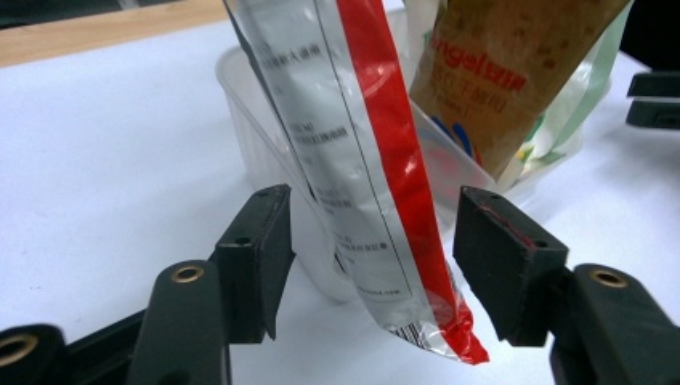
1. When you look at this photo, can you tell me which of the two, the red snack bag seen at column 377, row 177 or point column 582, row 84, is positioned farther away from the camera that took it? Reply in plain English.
I think point column 582, row 84.
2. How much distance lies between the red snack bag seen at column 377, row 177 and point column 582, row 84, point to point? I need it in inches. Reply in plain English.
I get 7.6 in.
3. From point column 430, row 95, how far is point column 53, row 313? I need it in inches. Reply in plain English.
I'd say 9.8 in.
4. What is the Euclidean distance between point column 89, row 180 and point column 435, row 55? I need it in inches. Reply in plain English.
About 9.5 in, straight-line.
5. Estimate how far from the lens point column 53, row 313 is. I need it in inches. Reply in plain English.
I'd say 7.5 in.
